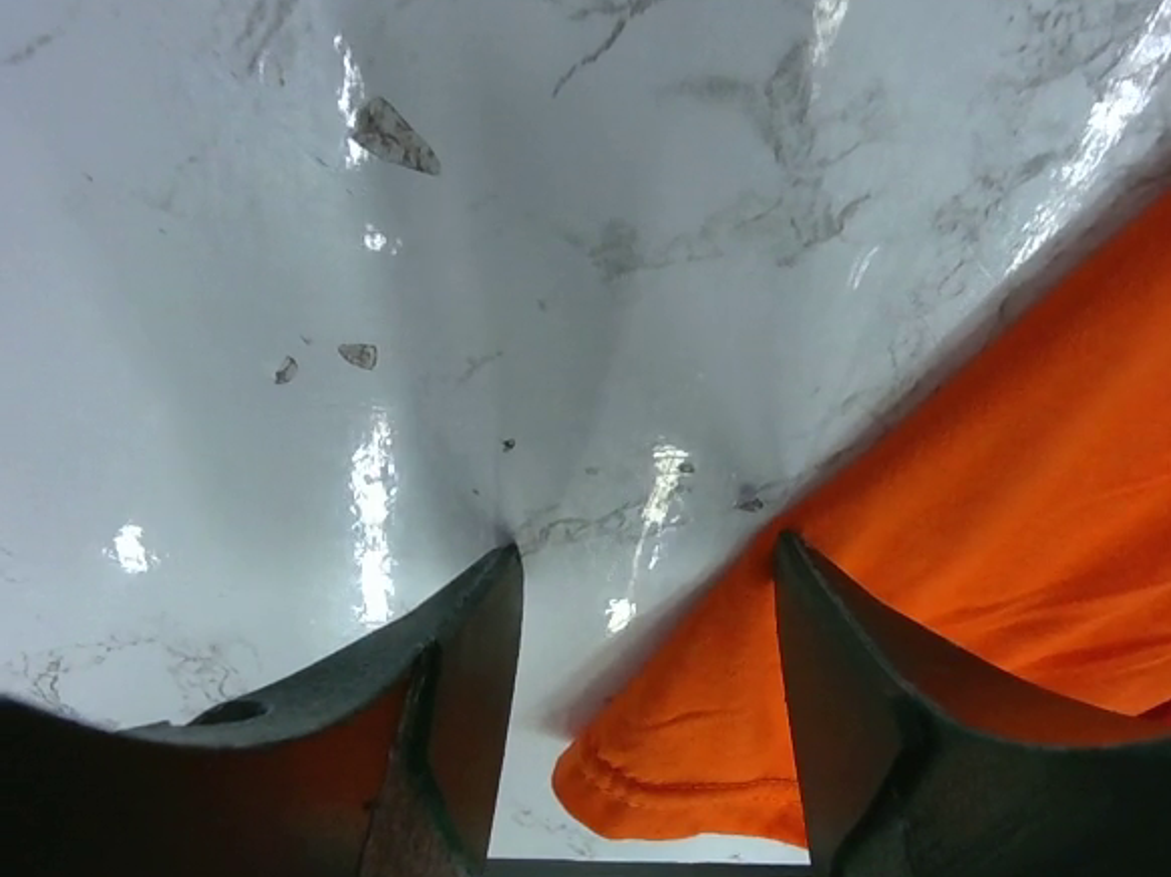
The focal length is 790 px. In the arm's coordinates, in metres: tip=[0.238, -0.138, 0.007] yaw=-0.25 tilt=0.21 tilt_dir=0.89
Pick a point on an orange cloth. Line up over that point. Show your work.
Orange cloth: at (1075, 511)
Where the gripper would land: (645, 547)
Error right in the picture: about 0.078 m
Error up in the picture: about 0.010 m
Picture right, in the arm's axes = (cos(yaw), sin(yaw)) = (cos(-0.25), sin(-0.25)) = (0.969, -0.247)
Picture up, in the arm's axes = (-sin(yaw), cos(yaw)) = (0.247, 0.969)
Move = error right * picture right + error up * picture up = 0.078 * (0.969, -0.247) + 0.010 * (0.247, 0.969) = (0.078, -0.010) m
Goal = tip + move = (0.238, -0.138) + (0.078, -0.010) = (0.316, -0.148) m
Distance to move = sqrt(0.078^2 + (-0.010)^2) = 0.079 m
Lined up before moving (within 0.02 m)? 0.079 >= 0.02, so no
